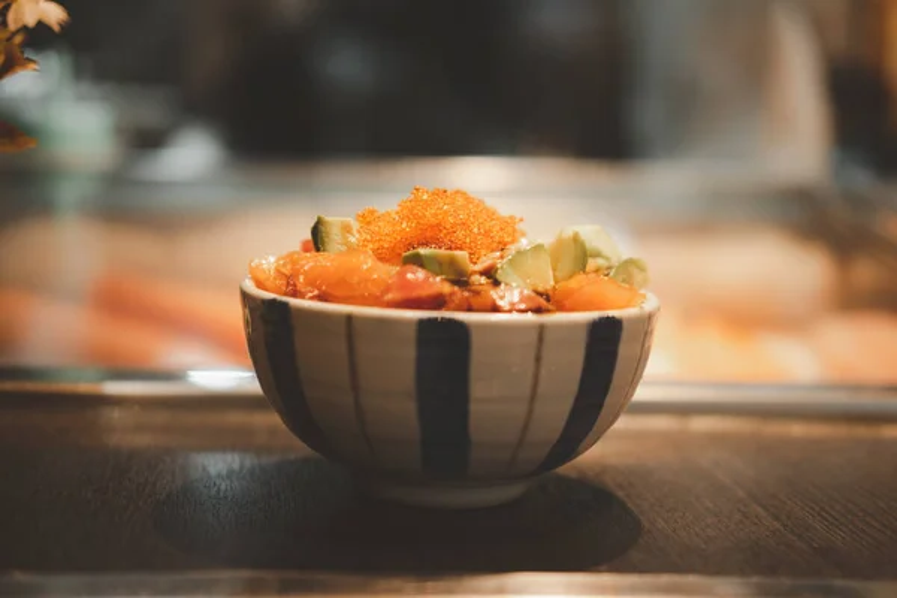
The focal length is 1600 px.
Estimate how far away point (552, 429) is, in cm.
52.4
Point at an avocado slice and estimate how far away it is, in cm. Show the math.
Pixel: (441, 262)
Edges: (402, 256), (470, 268)
Apparent size = sqrt((470 - 402)^2 + (268 - 256)^2) = 69 px
True size: about 2.3 cm
Depth = focal length * true size / apparent size = 1600 * 2.3 / 69 = 53.3 cm
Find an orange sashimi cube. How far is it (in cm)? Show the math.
Pixel: (344, 277)
Edges: (292, 271), (387, 281)
Apparent size = sqrt((387 - 292)^2 + (281 - 271)^2) = 96 px
True size: about 3.1 cm
Depth = focal length * true size / apparent size = 1600 * 3.1 / 96 = 51.7 cm
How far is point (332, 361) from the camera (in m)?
0.515
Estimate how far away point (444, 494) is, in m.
0.538
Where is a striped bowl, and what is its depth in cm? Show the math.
Pixel: (444, 390)
Edges: (259, 381), (630, 396)
Apparent size = sqrt((630 - 259)^2 + (396 - 381)^2) = 371 px
True size: about 12.0 cm
Depth = focal length * true size / apparent size = 1600 * 12.0 / 371 = 51.8 cm
